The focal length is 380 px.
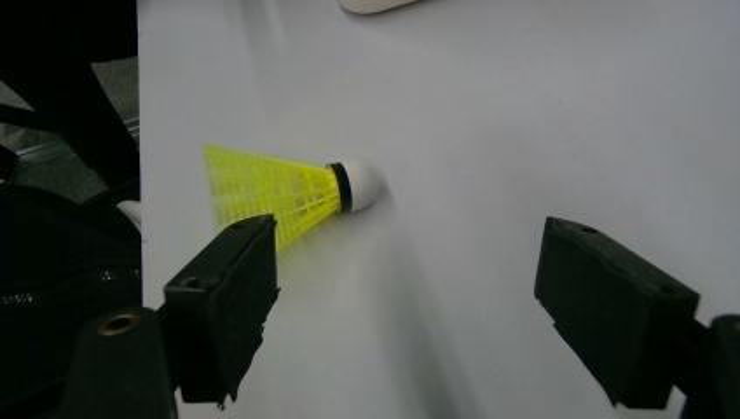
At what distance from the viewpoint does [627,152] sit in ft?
0.66

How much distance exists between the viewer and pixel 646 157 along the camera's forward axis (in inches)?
7.81

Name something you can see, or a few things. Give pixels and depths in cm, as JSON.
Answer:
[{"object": "shuttlecock", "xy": [288, 191], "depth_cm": 18.1}]

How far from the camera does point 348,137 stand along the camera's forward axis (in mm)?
233

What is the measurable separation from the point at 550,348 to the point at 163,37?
1.147 ft

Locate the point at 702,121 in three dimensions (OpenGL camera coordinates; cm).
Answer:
(18.1, 4.8, -20.5)

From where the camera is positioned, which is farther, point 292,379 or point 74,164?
point 74,164

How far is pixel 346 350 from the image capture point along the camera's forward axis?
17.3 cm

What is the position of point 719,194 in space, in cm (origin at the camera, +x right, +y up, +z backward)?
(17.1, 0.7, -18.4)

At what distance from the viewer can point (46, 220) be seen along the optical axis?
10.90 inches

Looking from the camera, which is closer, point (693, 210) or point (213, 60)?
point (693, 210)

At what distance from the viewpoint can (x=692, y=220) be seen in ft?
0.59

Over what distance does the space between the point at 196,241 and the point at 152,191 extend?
0.05 metres

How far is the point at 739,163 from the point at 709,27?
0.11m

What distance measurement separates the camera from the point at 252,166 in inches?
6.88

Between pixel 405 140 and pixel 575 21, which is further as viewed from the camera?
pixel 575 21

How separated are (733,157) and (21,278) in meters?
0.43

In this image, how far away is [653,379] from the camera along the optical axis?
0.07 metres
